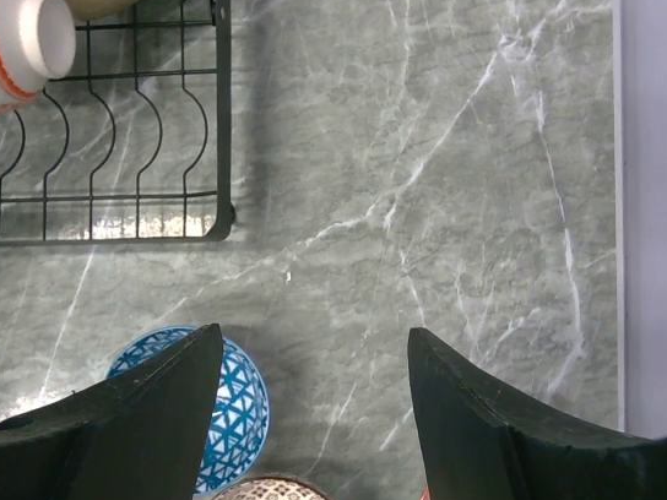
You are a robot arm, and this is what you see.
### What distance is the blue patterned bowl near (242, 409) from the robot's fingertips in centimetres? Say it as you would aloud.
twenty-four centimetres

